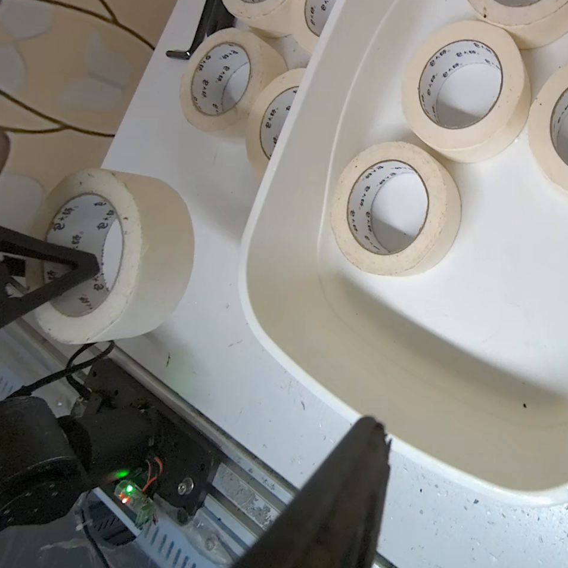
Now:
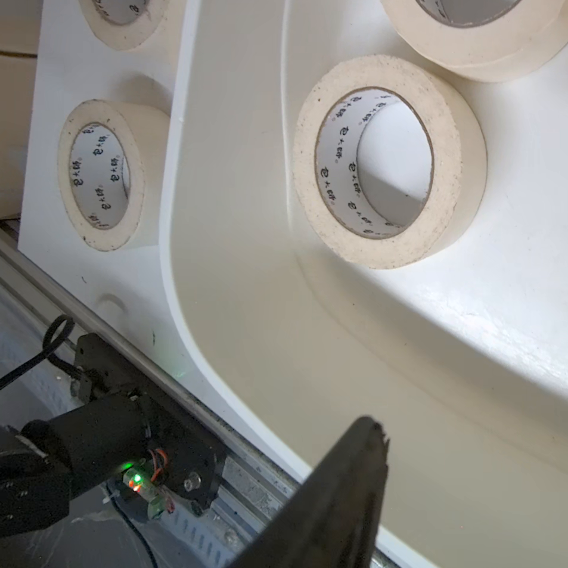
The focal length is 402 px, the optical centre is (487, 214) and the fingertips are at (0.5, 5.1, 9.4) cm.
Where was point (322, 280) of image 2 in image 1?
[335, 296]
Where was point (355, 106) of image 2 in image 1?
[378, 172]
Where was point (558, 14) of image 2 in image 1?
[505, 125]
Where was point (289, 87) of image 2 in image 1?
[334, 159]
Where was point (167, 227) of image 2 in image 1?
[250, 232]
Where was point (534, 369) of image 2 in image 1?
[488, 351]
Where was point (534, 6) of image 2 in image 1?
[492, 120]
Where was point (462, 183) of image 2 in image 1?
[445, 218]
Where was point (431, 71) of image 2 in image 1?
[429, 153]
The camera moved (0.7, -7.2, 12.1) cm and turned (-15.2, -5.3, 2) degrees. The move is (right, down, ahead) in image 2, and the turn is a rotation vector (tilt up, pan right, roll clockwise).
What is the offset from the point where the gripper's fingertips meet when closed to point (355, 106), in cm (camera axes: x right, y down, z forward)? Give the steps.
In image 1: (378, 172)
Lens distortion: small
Corrected for the turn = (378, 172) rotated by (15.2, 5.3, -2) degrees = (408, 64)
Shift in x = 408 − 355 = 53 px
Pixels from centre = 408 − 487 = -79 px
Depth = (focal length × move right − pixels from centre × move ahead) ÷ shift = (402 × 0.7 − (-79) × 12.1) ÷ 53 = (281.4 − (-955.9)) ÷ 53 = 1237.3 ÷ 53 = 23.3 cm
Right of the camera ≈ -7.7 cm
Down from the camera ≈ -5.9 cm
From the fingertips = (right, down, depth) − fingertips = (-7.7, -5.9, 23.3) − (0.5, 5.1, 9.4) = (-8.2, -11.0, 13.9) cm
Between the fingers? no
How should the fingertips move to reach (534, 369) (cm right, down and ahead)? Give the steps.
In image 1: (488, 351)
Lens distortion: small
Corrected for the turn = (488, 351) rotated by (15.2, 5.3, -2) degrees = (527, 239)
Shift in y = 239 − 369 = -130 px
Pixels from centre = 239 − 214 = 25 px
Depth = (focal length × move down − pixels from centre × move ahead) ÷ shift = (402 × (-7.2) − 25 × 12.1) ÷ (-130) = (-2894.4 − 302.5) ÷ (-130) = -3196.9 ÷ (-130) = 24.6 cm
Right of the camera ≈ 2.9 cm
Down from the camera ≈ 8.8 cm
From the fingertips = (right, down, depth) − fingertips = (2.9, 8.8, 24.6) − (0.5, 5.1, 9.4) = (2.4, 3.7, 15.2) cm
Between the fingers? no
